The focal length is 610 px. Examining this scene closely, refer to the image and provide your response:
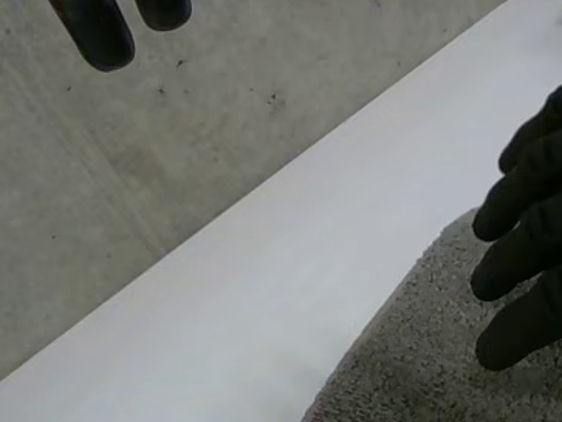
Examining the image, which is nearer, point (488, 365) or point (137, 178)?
point (488, 365)

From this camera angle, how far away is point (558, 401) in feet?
0.635

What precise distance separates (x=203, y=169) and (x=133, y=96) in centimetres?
11.0

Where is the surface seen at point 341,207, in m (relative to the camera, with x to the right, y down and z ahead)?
(0.054, -0.003, 0.536)

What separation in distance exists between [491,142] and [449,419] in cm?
33.8

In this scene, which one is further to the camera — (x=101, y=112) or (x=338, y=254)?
(x=101, y=112)

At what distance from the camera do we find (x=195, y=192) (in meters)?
0.709

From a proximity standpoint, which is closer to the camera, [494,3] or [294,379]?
[294,379]

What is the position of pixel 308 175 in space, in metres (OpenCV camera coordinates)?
(0.031, -0.039, 0.666)

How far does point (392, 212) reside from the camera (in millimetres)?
470

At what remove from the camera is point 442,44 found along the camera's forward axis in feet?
2.771

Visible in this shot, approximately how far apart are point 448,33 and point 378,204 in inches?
18.01

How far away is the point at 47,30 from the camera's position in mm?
625

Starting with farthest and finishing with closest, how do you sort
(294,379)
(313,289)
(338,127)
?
1. (338,127)
2. (313,289)
3. (294,379)

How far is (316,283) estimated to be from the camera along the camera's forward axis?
0.440 metres

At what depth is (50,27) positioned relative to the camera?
2.053ft

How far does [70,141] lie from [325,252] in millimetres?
319

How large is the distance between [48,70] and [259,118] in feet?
0.763

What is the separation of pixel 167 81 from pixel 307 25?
0.191 metres

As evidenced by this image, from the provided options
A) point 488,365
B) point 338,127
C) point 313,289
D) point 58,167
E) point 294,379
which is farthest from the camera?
point 338,127

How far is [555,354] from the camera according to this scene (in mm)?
207

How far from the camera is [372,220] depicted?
0.478 metres

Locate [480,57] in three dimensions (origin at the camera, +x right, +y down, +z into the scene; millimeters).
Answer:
(237, -182, 699)
